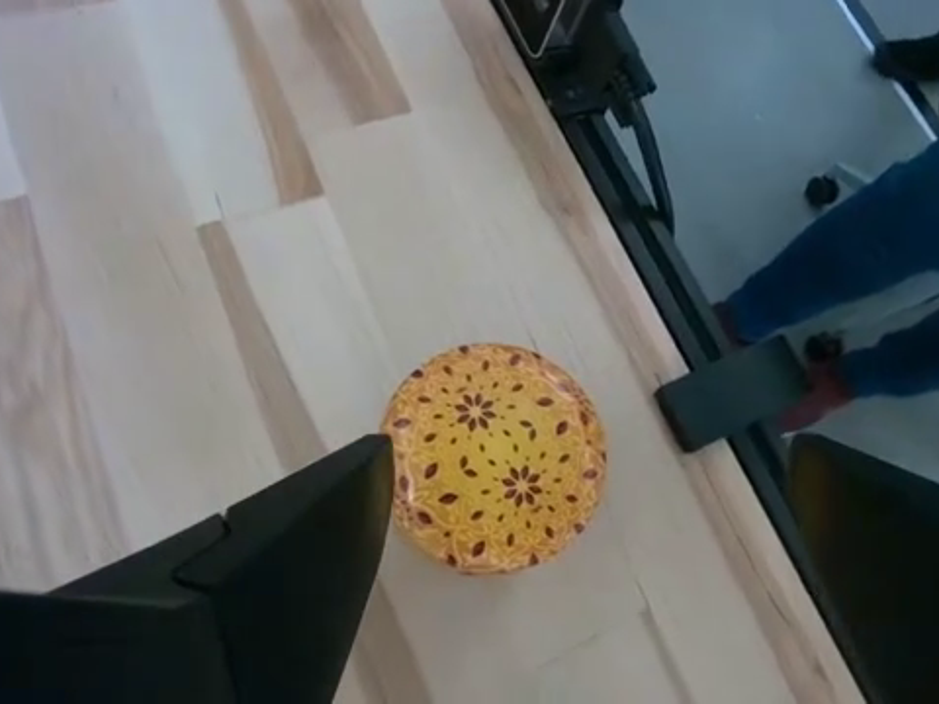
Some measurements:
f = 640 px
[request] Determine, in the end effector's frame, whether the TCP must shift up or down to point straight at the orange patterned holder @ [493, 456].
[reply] down
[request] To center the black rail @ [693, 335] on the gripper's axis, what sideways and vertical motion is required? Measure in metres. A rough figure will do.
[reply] 0.05 to the right; 0.02 down
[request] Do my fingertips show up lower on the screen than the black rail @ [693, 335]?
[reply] yes
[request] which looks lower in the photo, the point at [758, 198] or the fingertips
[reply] the fingertips
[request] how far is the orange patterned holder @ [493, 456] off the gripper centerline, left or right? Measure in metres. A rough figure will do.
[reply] 0.02 to the left
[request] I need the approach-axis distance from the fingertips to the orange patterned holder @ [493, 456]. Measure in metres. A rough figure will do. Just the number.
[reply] 0.05
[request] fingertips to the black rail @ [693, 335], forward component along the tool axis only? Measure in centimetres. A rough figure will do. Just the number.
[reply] 14
